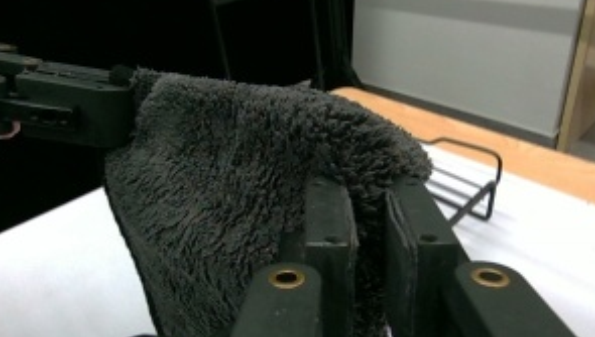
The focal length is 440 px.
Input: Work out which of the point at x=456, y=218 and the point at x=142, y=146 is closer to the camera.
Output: point at x=142, y=146
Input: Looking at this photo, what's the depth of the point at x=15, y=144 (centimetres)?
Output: 120.6
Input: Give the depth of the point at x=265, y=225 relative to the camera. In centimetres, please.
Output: 12.5
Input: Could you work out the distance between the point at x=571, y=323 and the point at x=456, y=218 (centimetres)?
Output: 10.5
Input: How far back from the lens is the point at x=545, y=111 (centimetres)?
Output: 138.2
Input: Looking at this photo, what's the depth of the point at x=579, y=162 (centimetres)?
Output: 44.1
